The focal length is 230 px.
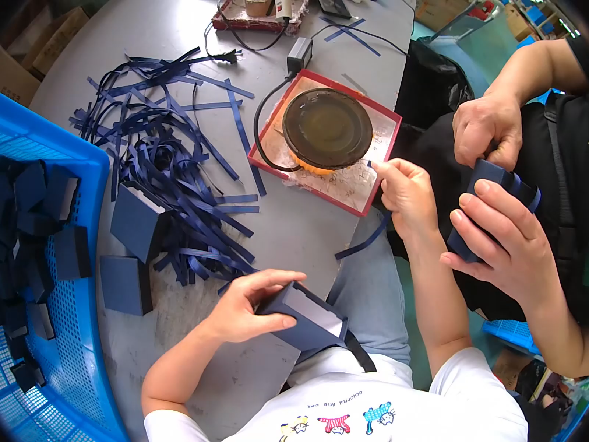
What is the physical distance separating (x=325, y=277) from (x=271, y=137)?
0.23 m

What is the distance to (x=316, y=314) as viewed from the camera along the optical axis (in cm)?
25.5

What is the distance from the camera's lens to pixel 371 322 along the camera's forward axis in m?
0.40

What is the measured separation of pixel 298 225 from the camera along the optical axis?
33.9cm

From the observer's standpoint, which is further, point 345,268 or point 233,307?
point 345,268

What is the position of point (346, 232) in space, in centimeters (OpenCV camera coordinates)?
(8.0, 1.8, 34.5)

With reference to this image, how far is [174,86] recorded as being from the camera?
34.2cm

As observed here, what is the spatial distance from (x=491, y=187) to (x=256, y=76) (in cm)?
39.3

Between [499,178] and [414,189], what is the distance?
0.360ft

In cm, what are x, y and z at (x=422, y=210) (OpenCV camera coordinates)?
(14.6, -1.3, 23.2)

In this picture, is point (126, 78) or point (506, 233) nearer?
point (506, 233)

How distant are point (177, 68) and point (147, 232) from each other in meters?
0.33

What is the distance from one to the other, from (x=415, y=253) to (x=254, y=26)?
511 millimetres

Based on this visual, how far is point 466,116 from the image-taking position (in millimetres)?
154

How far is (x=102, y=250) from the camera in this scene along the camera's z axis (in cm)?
30.8

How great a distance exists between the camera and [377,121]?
1.167ft

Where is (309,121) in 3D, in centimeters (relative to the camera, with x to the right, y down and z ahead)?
(1.8, -12.5, 26.7)

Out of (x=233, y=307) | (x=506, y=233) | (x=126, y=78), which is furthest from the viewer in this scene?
(x=126, y=78)

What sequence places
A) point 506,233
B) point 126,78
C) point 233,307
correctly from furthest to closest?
point 126,78, point 233,307, point 506,233

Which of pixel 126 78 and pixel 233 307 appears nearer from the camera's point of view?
pixel 233 307

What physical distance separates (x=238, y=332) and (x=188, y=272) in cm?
13.5

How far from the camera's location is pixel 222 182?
1.087ft

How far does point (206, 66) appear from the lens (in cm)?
34.8
